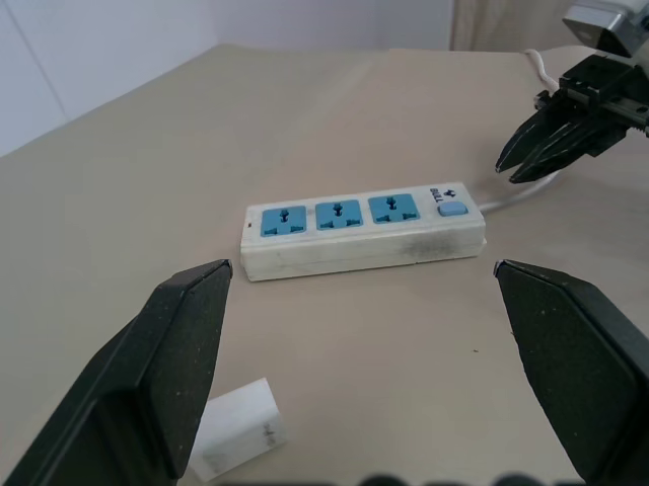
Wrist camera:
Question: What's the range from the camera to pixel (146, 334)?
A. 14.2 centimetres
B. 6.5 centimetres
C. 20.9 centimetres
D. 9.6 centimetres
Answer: B.

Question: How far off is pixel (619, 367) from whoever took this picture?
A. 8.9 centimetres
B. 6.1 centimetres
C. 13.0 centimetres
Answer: B.

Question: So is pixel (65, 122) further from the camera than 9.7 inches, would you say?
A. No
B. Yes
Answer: B.

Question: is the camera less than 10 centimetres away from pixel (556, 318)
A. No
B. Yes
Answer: B.

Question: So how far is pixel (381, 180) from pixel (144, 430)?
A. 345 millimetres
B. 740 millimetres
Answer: A.

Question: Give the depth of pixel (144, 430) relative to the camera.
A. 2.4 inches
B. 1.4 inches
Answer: A.

